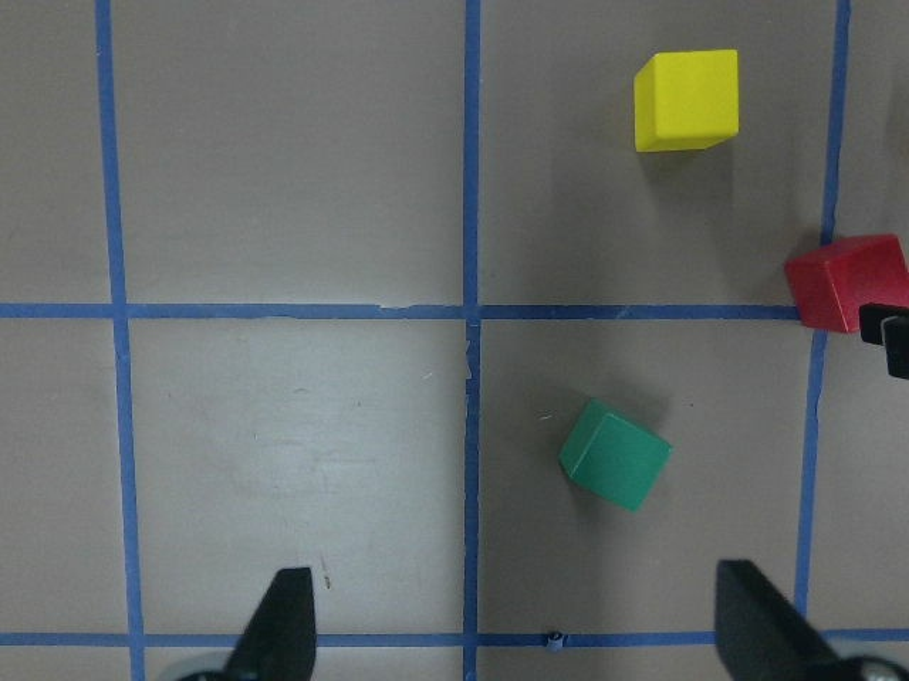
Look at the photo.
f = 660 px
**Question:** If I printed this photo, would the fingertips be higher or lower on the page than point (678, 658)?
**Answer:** higher

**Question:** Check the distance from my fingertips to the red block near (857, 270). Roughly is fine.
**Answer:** approx. 35 centimetres

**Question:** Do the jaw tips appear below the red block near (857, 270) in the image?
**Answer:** yes

